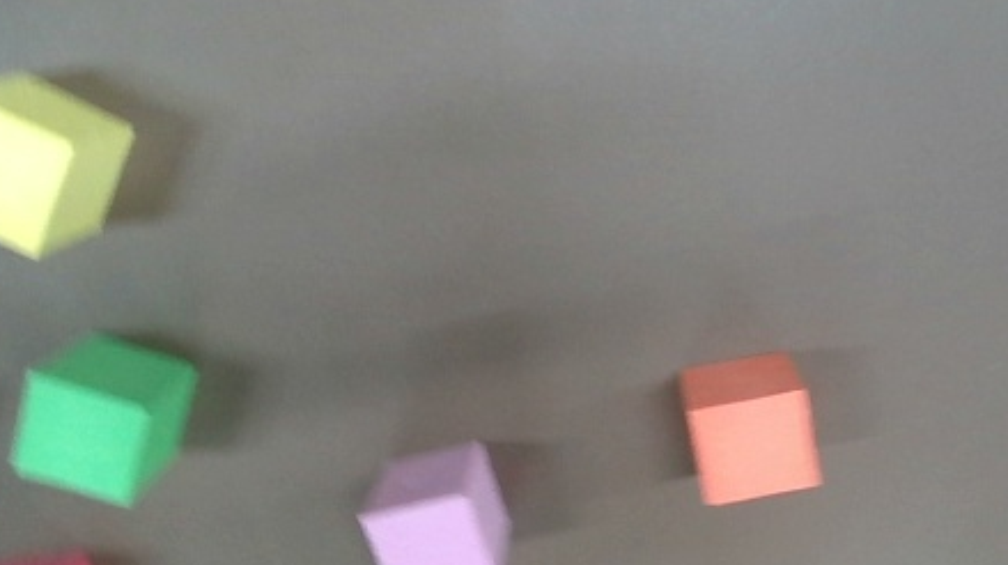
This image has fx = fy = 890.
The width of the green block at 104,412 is 8.6 centimetres.
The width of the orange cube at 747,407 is 6.6 centimetres.
